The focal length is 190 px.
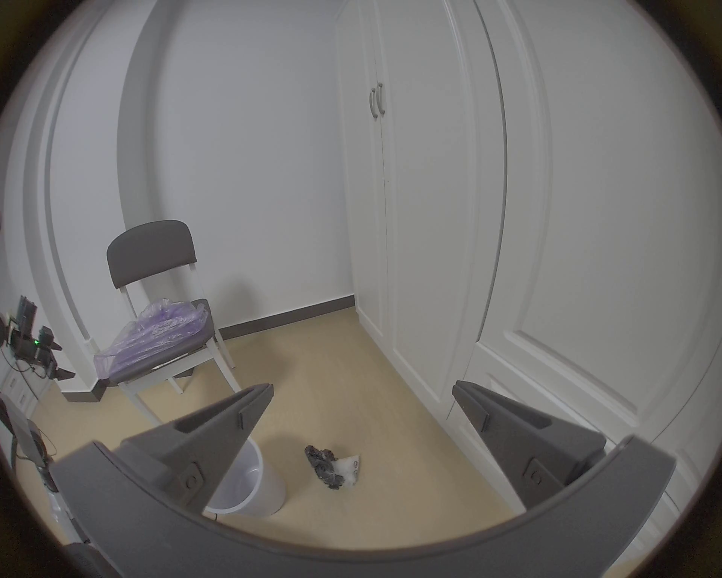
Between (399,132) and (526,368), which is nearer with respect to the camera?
(526,368)

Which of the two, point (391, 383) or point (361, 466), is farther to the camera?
point (391, 383)

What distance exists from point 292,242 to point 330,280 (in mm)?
350

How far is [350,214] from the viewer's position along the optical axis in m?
0.919

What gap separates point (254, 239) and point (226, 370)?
0.724 m

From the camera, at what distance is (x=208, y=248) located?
895 millimetres

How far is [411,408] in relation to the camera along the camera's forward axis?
68.1 cm

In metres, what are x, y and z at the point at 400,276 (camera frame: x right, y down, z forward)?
(0.131, -0.042, 0.632)

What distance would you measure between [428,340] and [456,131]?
533 millimetres

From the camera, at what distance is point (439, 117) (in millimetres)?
310

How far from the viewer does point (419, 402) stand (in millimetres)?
703

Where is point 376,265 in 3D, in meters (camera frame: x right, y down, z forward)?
(0.064, -0.097, 0.779)

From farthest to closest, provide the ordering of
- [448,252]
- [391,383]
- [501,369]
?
1. [391,383]
2. [448,252]
3. [501,369]

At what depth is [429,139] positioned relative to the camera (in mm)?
358

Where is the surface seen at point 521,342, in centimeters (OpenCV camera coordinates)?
(28.7, 9.6, 28.1)

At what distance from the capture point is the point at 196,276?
686 mm

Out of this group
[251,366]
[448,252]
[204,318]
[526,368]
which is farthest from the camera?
[251,366]

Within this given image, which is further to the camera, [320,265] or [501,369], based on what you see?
[320,265]

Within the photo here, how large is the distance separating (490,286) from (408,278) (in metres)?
0.283

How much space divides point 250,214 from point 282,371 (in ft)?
2.772

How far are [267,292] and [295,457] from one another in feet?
2.932

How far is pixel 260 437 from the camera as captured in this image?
0.578m

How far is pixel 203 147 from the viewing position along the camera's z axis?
0.691m
